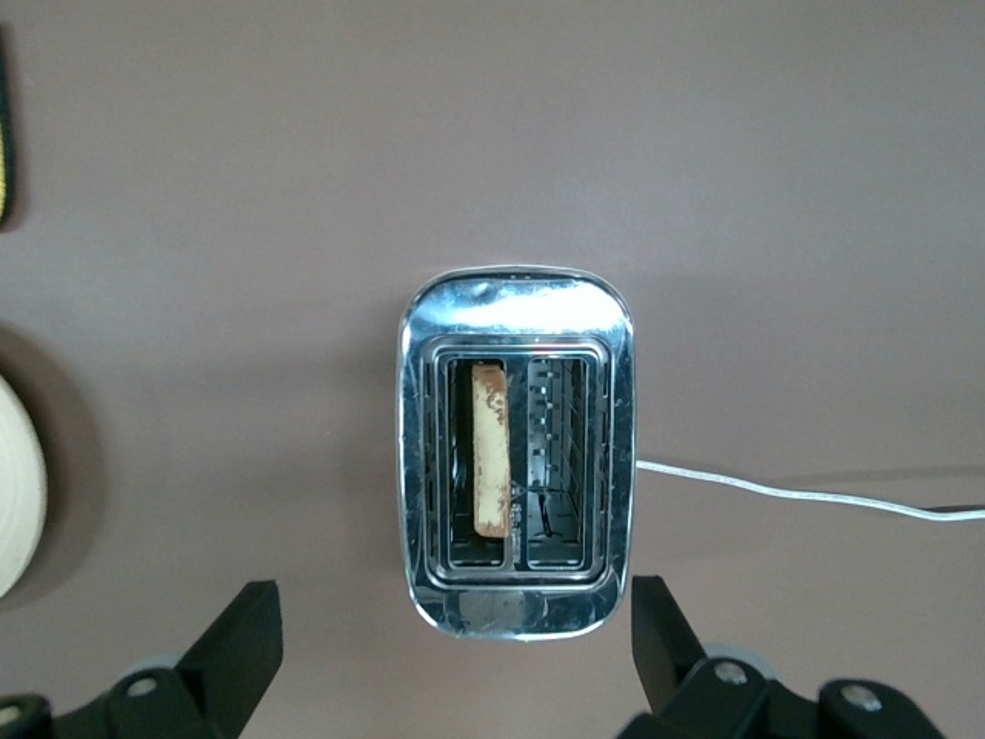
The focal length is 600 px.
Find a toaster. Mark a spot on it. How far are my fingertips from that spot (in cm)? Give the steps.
Where the fingertips would meet: pixel (456, 588), depth ~ 16.4 cm
Toaster: pixel (516, 447), depth ~ 38.6 cm
Forward = object depth - fingertip depth = 38.6 - 16.4 = 22.2 cm
Right of the fingertips ~ 2.4 cm
Down from the fingertips ~ -1.1 cm
Distance = sqrt(forward**2 + right**2 + down**2) = sqrt(22.2**2 + 2.4**2 + (-1.1)**2) = 22.4 cm
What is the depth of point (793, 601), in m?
0.58
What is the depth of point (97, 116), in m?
0.53
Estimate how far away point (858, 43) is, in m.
0.51
